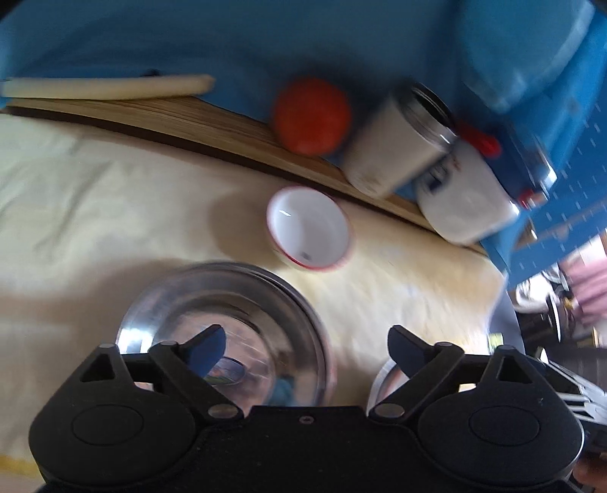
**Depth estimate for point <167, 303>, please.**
Along the camera's viewing axis, point <167, 303> is 18.8 centimetres out.

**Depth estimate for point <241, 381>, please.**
Along the camera's viewing axis, point <241, 381> is 20.8 centimetres out.

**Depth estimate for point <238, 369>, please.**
Along the camera's viewing axis, point <238, 369> is 21.0 centimetres out.

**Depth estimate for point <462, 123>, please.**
Along the camera's viewing axis, point <462, 123> is 22.9 centimetres out.

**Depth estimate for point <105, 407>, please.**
Along the camera's viewing axis, point <105, 407> is 5.0 centimetres out.

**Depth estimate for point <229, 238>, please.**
Along the camera's viewing axis, point <229, 238> is 25.6 centimetres out.

